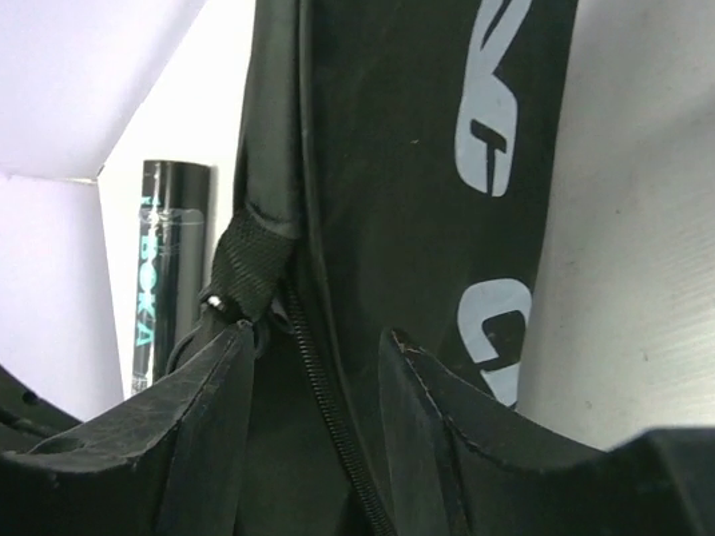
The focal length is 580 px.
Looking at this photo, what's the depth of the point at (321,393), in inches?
7.3

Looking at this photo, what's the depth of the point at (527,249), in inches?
11.4

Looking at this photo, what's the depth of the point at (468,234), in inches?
9.6

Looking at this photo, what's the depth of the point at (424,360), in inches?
4.6

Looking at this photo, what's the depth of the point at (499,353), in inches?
11.1

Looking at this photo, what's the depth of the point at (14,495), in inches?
1.5

